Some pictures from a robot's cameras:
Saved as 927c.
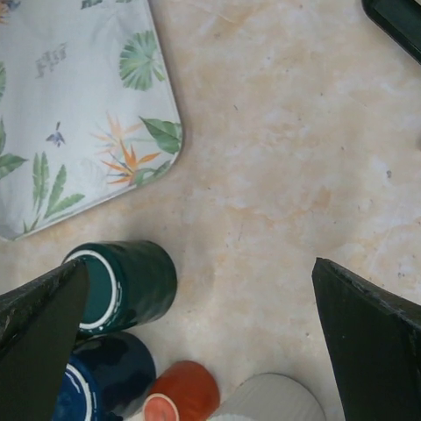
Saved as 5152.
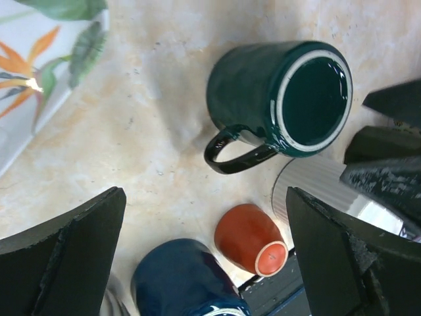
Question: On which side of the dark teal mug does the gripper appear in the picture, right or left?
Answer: left

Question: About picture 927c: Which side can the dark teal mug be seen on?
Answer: left

